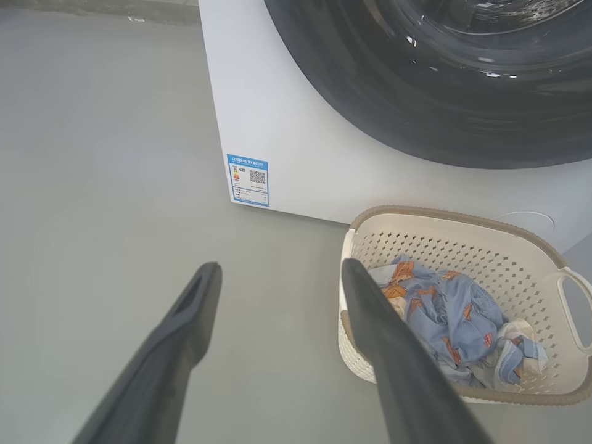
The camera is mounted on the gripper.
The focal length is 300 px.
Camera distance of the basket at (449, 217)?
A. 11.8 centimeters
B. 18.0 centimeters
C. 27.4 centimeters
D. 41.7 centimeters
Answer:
D
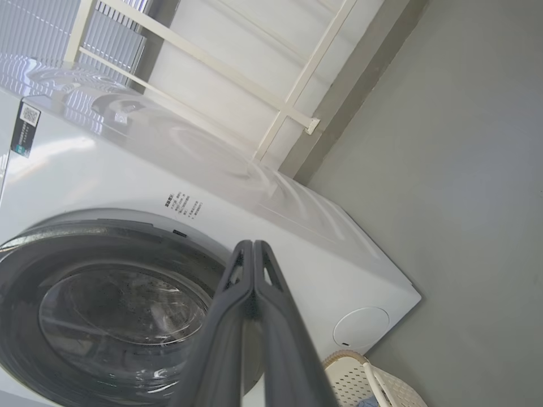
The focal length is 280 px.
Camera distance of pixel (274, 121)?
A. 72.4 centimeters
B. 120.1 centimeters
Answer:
B
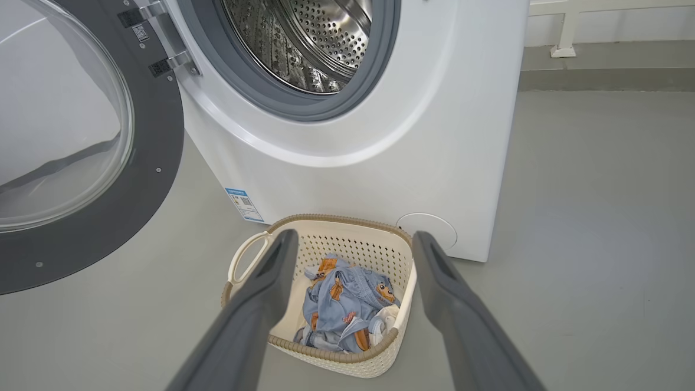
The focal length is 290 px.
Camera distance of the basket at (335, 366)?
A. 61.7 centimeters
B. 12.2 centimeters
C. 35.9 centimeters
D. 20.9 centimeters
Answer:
C
